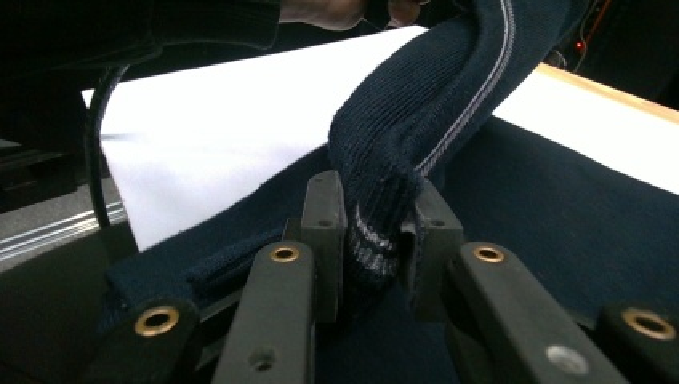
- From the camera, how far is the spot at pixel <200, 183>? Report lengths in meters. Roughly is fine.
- 0.26 m
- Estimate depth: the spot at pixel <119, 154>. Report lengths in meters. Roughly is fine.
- 0.28 m
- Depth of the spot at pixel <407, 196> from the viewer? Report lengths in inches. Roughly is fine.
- 4 in
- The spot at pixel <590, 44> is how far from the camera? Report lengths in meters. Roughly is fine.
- 1.64 m
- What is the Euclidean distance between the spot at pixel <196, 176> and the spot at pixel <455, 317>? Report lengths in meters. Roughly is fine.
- 0.24 m
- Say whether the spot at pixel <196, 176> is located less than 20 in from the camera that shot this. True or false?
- true
